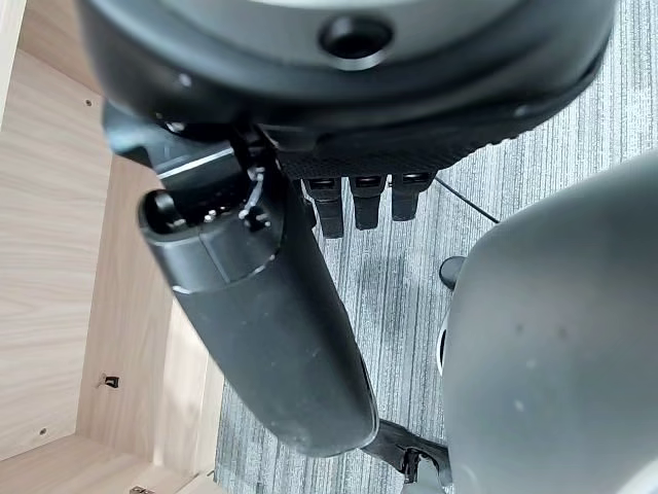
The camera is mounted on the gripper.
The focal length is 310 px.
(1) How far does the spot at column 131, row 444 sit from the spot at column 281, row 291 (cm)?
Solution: Around 75.0 cm.
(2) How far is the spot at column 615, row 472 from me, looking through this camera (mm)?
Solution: The spot at column 615, row 472 sits about 77 mm away.
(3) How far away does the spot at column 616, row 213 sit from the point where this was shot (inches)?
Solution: Its depth is about 3.0 in.
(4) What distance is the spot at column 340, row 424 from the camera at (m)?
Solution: The depth is 0.090 m.
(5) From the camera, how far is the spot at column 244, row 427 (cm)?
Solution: That's 63.0 cm.
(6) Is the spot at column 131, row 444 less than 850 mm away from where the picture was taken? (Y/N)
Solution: Y
